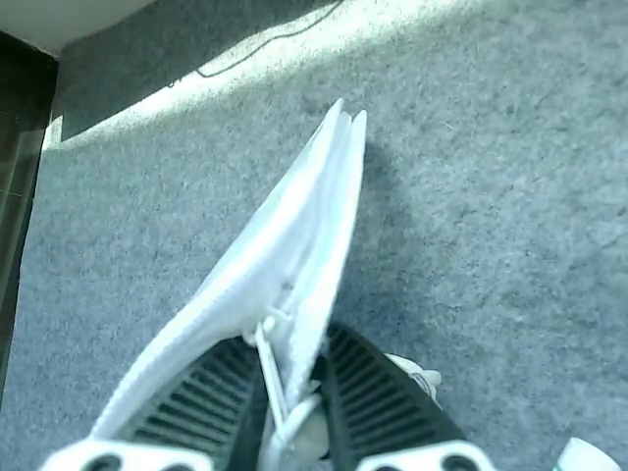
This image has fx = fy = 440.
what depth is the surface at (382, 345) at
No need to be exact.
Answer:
0.25 m
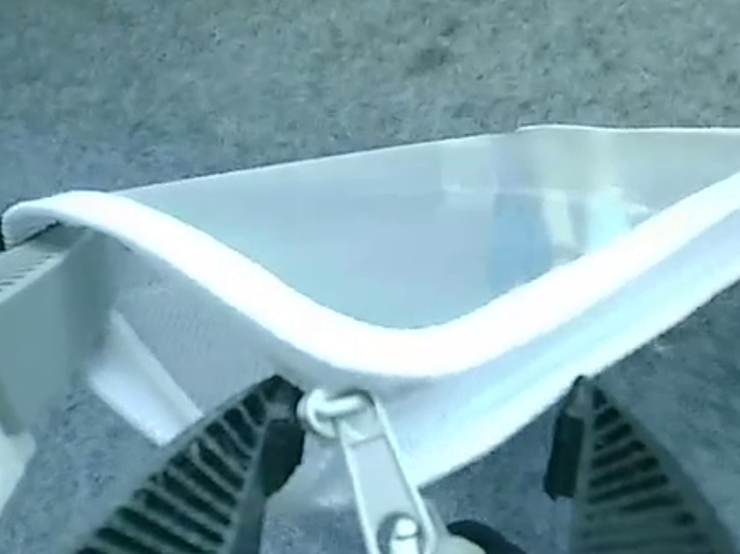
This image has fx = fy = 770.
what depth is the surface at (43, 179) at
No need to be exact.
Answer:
0.47 m
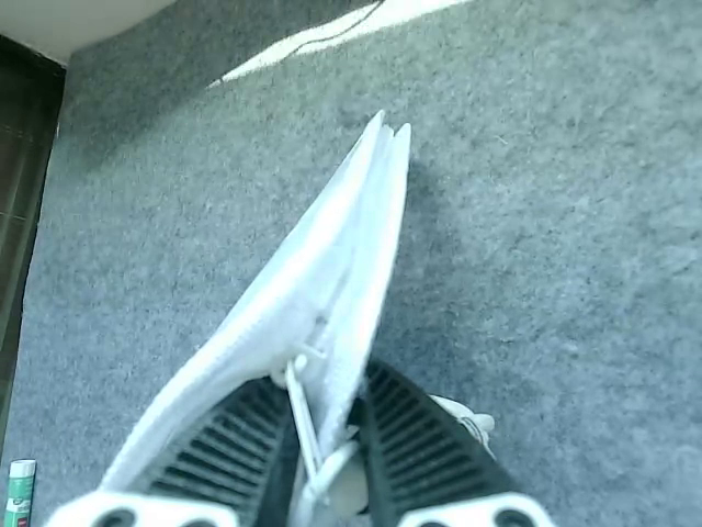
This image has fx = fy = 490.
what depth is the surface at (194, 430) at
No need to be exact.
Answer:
0.10 m
